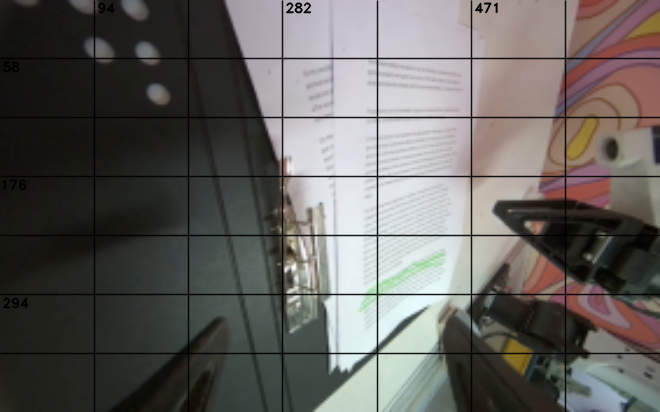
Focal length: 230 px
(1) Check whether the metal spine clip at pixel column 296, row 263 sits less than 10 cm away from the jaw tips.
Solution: Yes.
